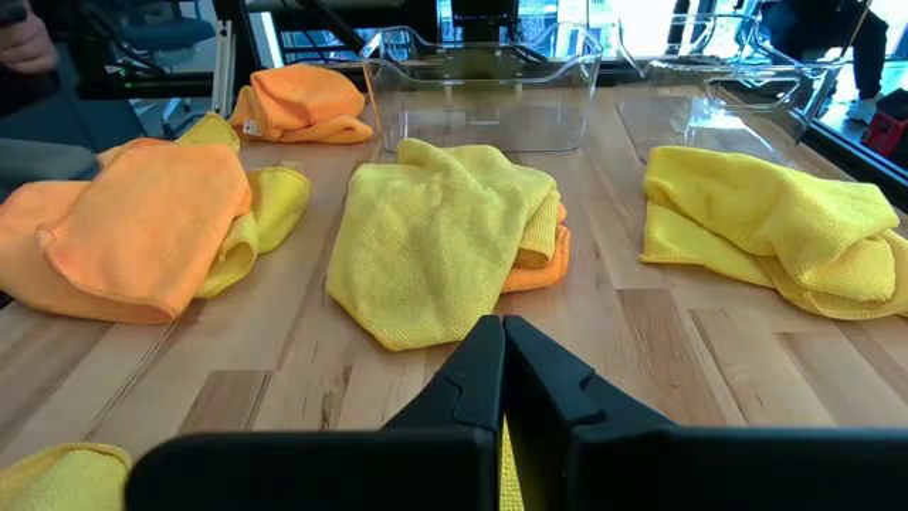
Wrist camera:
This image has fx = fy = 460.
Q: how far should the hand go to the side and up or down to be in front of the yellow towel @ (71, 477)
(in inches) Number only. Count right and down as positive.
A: (-7.3, 4.2)
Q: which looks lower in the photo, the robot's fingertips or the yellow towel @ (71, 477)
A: the yellow towel @ (71, 477)
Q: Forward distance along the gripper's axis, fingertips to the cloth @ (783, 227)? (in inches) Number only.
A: 8.1
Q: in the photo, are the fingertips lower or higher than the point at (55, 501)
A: higher
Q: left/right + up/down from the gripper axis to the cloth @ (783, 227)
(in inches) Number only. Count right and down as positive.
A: (8.2, 1.4)
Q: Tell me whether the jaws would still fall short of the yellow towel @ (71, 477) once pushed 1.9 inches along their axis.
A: yes
